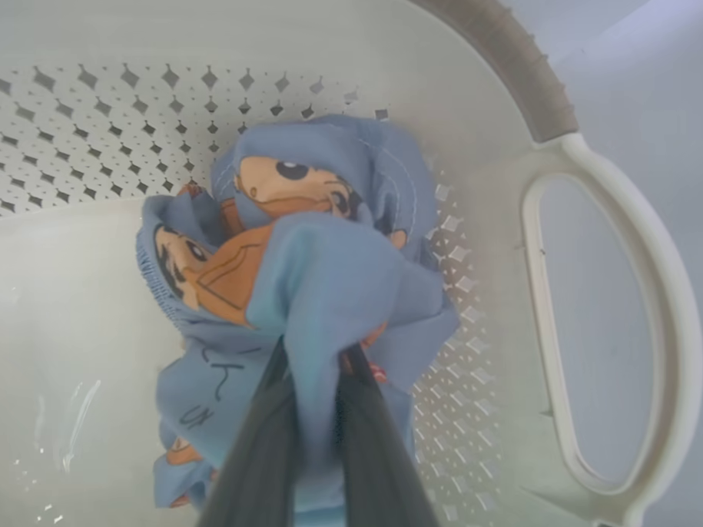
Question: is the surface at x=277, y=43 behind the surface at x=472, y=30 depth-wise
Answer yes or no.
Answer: Yes.

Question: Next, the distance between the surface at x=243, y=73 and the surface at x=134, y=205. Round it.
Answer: I get 10 centimetres.

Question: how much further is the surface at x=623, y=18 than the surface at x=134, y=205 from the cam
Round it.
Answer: I'd say 13 centimetres.

